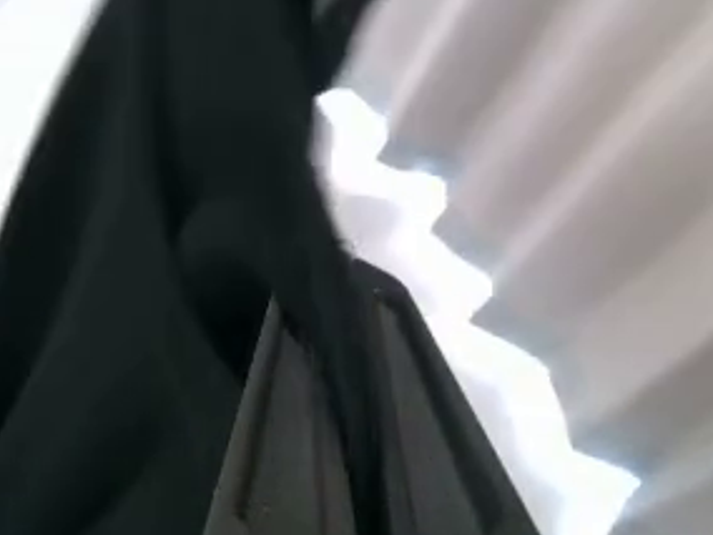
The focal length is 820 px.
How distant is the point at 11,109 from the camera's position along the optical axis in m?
1.34

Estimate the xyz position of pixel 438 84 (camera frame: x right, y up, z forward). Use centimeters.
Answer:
(14.1, 32.9, 149.9)

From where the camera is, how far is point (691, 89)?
3.774 ft

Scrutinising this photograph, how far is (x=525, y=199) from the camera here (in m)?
1.41

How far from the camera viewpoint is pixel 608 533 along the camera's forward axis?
1.29 metres

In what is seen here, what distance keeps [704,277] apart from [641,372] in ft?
0.61

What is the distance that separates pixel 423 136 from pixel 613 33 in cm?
43.3

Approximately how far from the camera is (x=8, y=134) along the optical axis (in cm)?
130.3

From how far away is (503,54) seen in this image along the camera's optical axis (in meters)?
1.39

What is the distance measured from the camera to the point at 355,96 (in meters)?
1.66

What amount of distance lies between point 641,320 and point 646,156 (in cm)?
24.9

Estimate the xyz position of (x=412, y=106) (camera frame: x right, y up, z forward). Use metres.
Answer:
(0.099, 0.299, 1.548)

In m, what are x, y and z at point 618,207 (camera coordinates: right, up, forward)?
(0.389, 0.089, 1.272)

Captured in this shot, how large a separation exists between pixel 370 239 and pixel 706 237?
0.54m

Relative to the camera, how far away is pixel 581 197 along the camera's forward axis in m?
1.32

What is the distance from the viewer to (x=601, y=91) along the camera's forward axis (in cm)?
126.2

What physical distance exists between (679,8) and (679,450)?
0.65 meters
